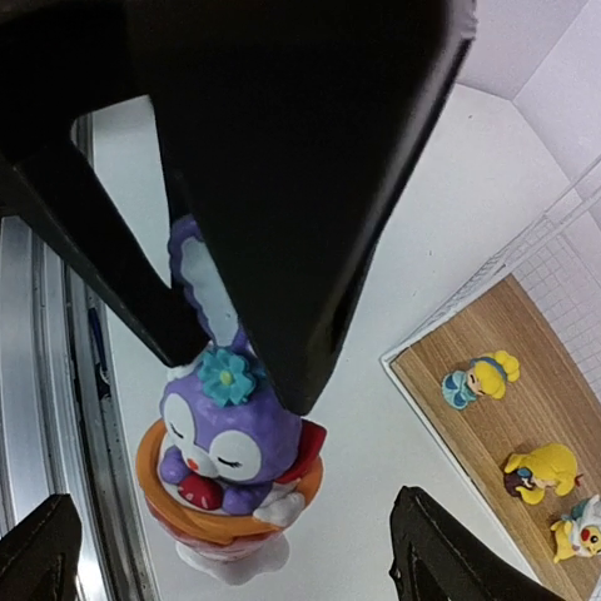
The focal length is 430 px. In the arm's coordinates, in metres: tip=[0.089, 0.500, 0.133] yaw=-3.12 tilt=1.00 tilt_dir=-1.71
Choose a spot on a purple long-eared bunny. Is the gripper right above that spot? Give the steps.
Purple long-eared bunny: pixel (233, 435)
Spot straight below the gripper: (230, 521)
Offset right in the image: about -0.004 m
Offset up in the image: about 0.019 m
Image right, in the arm's axes = (cos(yaw), sin(yaw)) = (cos(-3.12), sin(-3.12)) = (-1.000, -0.022)
Image up, in the arm's axes = (-sin(yaw), cos(yaw)) = (0.022, -1.000)
Move = offset right * image right + offset up * image up = -0.004 * (-1.000, -0.022) + 0.019 * (0.022, -1.000) = (0.004, -0.019) m
Goal = tip + move = (0.089, 0.500) + (0.004, -0.019) = (0.093, 0.481) m
Length of the move = sqrt(0.004^2 + (-0.019)^2) = 0.019 m
Lined up (within 0.02 m)? 0.019 < 0.02, so yes
